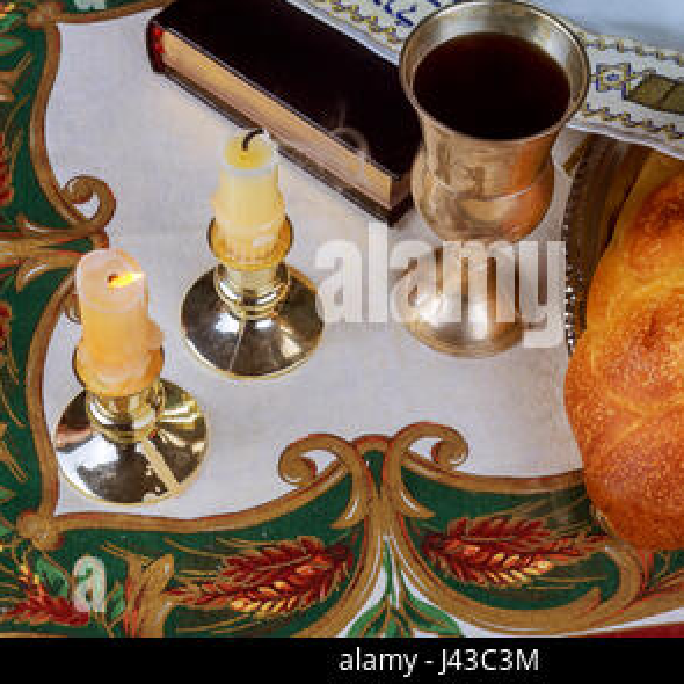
What would a ruler say the silver kiddush cup is, lengthwise? (in cm)
17.0 cm
For my lab report, what is the width of the brass candlestick at column 251, row 314? (in cm)
7.1 cm
From the camera, how far is the silver kiddush cup? (in cm)
82.8 cm
